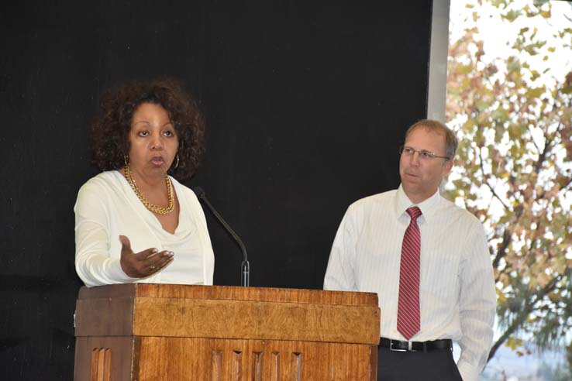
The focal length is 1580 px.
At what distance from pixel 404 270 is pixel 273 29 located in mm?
1472

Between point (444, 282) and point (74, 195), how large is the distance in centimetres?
158

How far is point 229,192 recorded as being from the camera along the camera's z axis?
7.13 metres

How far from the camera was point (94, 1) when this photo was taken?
6778mm

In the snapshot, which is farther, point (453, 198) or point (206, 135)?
point (453, 198)

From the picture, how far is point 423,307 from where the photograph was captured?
21.3 ft

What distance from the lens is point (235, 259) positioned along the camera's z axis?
7.16 metres

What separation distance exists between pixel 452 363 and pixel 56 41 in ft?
6.94

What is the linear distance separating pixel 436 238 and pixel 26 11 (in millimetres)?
1972

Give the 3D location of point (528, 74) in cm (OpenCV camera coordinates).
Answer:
(139, -67, 910)

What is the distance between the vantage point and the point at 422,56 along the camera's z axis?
7.87 meters

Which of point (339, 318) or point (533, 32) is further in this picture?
point (533, 32)

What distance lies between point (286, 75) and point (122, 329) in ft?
12.3

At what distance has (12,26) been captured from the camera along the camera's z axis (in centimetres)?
651

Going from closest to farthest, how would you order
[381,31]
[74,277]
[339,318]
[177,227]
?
[339,318] → [177,227] → [74,277] → [381,31]

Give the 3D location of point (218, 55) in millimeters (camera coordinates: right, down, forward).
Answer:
(-306, -611, 7153)

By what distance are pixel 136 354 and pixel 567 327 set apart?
5731 mm

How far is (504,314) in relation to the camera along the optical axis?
8870mm

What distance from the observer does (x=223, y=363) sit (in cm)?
374

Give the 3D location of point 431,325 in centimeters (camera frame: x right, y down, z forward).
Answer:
(59, 55, 643)

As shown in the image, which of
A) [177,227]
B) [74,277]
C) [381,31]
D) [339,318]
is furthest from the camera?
[381,31]

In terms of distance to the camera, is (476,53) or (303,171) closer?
(303,171)

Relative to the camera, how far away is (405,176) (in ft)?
22.1
